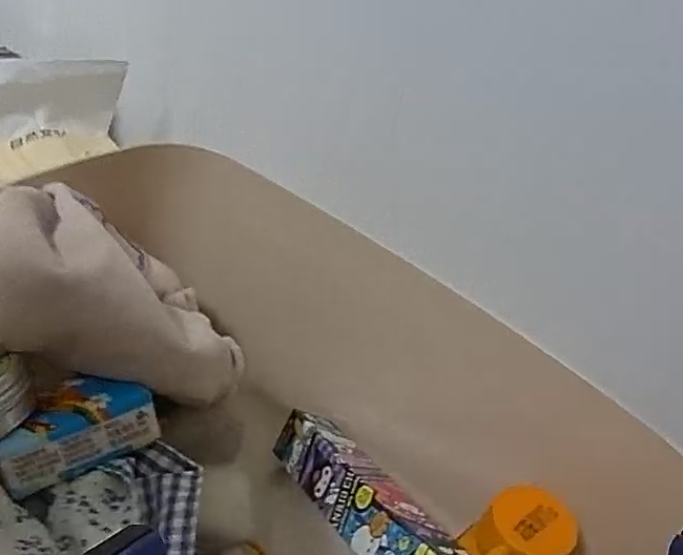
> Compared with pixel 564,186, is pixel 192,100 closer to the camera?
no
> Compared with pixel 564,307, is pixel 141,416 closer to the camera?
yes
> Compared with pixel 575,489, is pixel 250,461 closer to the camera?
no
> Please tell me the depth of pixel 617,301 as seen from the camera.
38.8 cm
